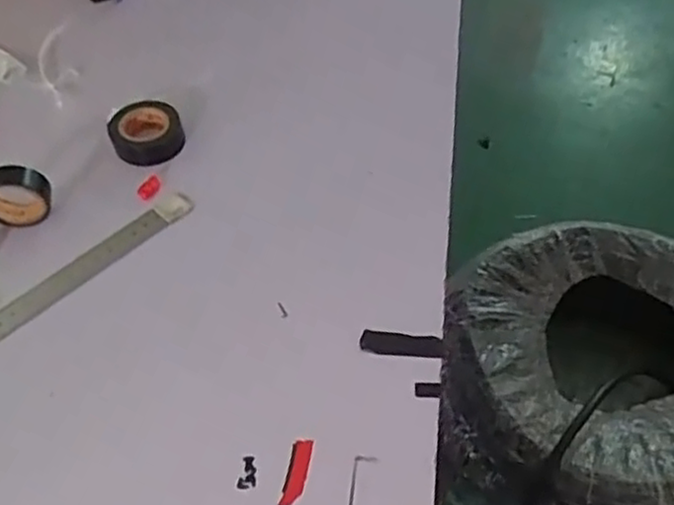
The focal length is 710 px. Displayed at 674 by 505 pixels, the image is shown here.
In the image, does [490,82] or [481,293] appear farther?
[490,82]

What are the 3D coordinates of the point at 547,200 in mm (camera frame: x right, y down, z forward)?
(516, -129, 1710)

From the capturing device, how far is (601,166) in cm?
170.4

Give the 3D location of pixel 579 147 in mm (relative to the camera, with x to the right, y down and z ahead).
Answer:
(587, -254, 1684)

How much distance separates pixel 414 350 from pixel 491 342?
618 millimetres

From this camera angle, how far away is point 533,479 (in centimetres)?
88.5

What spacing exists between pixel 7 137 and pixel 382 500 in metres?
0.392

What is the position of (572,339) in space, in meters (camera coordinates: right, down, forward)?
(0.398, 0.147, 1.166)

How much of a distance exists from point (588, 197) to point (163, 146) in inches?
55.80

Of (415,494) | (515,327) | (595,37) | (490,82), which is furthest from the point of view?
(595,37)

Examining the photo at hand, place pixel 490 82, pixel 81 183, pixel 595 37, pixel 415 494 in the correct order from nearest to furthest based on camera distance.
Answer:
pixel 415 494 < pixel 81 183 < pixel 490 82 < pixel 595 37

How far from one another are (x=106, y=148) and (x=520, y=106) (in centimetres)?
126.6

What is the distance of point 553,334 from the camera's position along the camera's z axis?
3.857 ft

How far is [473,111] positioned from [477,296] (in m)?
0.685

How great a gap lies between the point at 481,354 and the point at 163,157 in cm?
61.0

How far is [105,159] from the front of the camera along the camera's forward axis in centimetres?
53.4

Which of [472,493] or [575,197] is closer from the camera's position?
[472,493]

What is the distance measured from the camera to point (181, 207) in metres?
0.502

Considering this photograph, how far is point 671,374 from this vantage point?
3.723 ft

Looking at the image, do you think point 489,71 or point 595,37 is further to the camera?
point 595,37

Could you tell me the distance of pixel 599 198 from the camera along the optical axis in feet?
5.690

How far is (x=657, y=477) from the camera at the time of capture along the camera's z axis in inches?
34.26

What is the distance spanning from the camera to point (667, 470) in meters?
0.877
